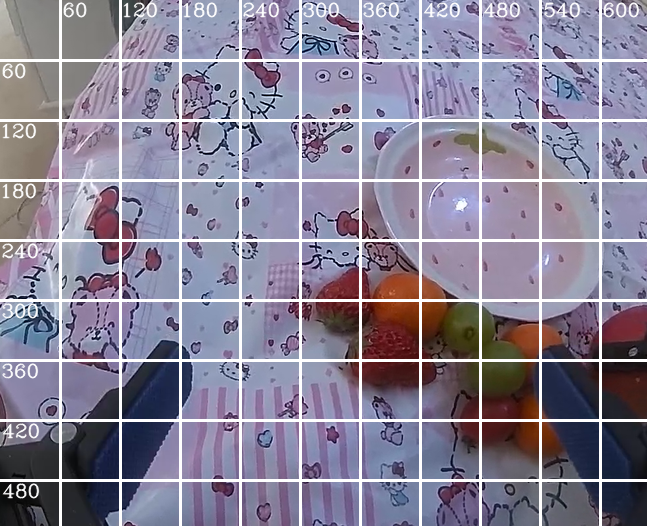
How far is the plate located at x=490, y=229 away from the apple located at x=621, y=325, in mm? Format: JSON {"value_mm": 132}
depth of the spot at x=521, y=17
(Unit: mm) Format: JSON {"value_mm": 494}
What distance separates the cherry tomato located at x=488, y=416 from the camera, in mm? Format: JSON {"value_mm": 199}
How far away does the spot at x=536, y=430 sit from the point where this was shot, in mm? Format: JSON {"value_mm": 189}
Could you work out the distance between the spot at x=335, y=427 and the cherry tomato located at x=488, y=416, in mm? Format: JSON {"value_mm": 84}
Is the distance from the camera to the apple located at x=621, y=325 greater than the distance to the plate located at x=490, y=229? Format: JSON {"value": false}
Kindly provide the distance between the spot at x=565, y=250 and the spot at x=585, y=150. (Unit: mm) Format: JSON {"value_mm": 147}
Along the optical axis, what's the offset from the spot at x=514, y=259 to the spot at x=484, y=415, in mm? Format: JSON {"value_mm": -93}
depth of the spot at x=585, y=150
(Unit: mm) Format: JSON {"value_mm": 355}
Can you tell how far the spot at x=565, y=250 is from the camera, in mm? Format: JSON {"value_mm": 295}
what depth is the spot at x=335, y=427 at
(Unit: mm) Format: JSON {"value_mm": 186}
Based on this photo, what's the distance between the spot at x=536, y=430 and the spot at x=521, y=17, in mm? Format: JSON {"value_mm": 600}
